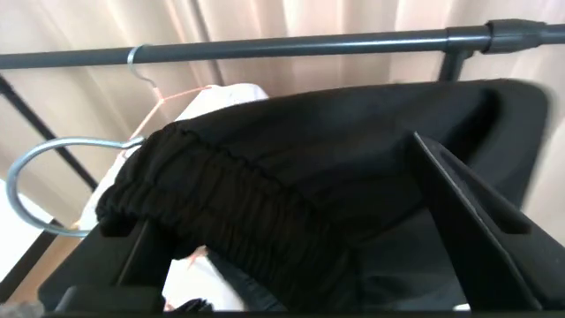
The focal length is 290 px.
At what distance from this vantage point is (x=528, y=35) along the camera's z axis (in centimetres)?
28.8
